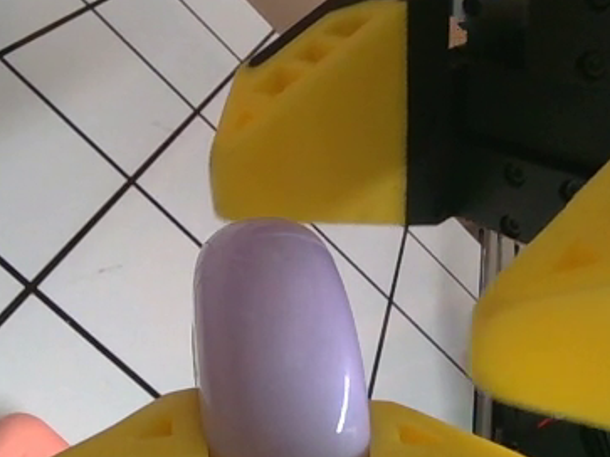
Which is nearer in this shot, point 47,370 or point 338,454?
point 338,454

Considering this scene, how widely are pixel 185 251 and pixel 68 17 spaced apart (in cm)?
17.2

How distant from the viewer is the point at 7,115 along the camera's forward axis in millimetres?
338

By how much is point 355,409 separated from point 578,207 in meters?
0.041

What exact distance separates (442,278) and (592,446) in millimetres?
184

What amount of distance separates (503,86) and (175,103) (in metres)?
0.319

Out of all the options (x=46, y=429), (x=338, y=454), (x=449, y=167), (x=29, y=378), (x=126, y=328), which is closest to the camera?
(x=338, y=454)

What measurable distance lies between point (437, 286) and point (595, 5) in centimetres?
44.7

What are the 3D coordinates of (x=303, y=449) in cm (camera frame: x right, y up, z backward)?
(0.0, -2.3, -7.2)

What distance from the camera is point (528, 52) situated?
0.507 ft

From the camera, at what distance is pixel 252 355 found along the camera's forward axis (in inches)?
2.94

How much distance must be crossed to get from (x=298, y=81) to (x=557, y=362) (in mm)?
81

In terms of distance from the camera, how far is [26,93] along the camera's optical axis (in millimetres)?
354

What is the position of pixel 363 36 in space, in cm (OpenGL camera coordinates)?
(1.3, 4.3, -14.5)

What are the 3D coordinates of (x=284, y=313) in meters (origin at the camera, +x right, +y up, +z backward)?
(-0.002, -0.010, -0.077)

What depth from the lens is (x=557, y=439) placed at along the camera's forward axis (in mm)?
472

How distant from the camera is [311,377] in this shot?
7.4 cm

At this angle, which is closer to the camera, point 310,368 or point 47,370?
point 310,368

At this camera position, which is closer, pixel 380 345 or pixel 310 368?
pixel 310 368

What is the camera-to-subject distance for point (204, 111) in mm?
463

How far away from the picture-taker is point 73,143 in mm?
361

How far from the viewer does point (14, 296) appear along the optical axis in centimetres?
29.0

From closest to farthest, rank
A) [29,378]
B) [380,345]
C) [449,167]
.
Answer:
1. [449,167]
2. [29,378]
3. [380,345]
